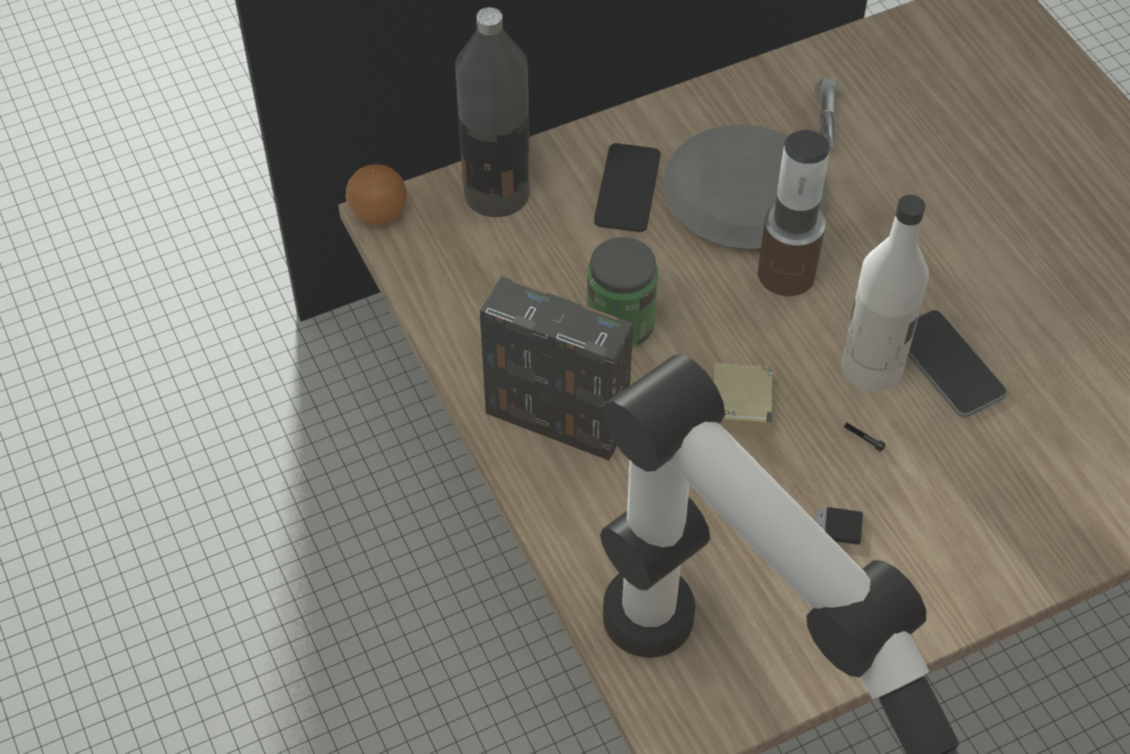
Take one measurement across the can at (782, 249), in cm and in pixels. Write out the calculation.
Physical span ≈ 7.1 cm
Opposite edges: (761, 247), (819, 255)
Span in the image = √((819 - 761)² + (255 - 247)²) = 59 px
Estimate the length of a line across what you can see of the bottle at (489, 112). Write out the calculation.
Physical span ≈ 8.6 cm
Opposite edges: (458, 113), (528, 111)
Span in the image = √((528 - 458)² + (113 - 111)²) = 70 px
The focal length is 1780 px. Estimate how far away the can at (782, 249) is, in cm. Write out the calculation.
Depth = focal length · physical span / span in the image = 1780 · 7.1 / 59 = 214.2 cm
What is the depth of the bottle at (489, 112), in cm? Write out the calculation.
Depth = focal length · physical span / span in the image = 1780 · 8.6 / 70 = 218.7 cm
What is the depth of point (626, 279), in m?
2.105
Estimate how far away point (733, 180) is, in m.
2.356
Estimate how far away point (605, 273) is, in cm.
211.1
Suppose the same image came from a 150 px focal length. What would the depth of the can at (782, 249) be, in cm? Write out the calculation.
Depth = focal length · physical span / span in the image = 150 · 7.1 / 59 = 18.1 cm
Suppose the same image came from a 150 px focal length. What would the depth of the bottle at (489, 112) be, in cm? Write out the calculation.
Depth = focal length · physical span / span in the image = 150 · 8.6 / 70 = 18.4 cm
